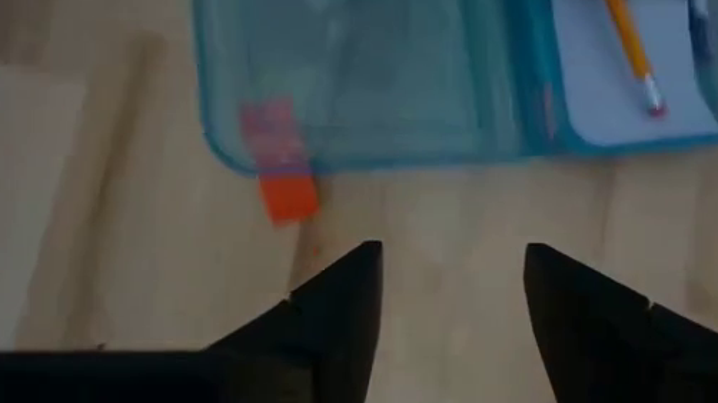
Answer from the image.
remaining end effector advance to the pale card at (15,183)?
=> approximately 66 mm
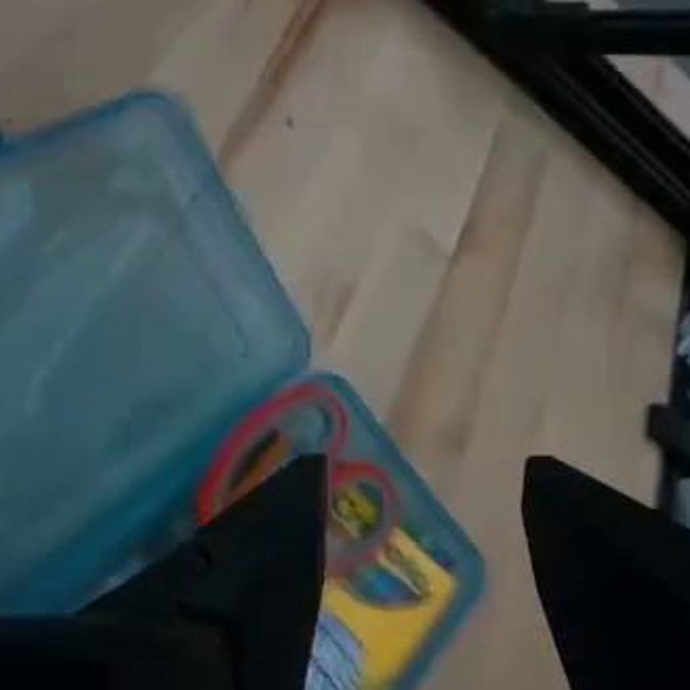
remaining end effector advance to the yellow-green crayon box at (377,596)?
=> approximately 124 mm
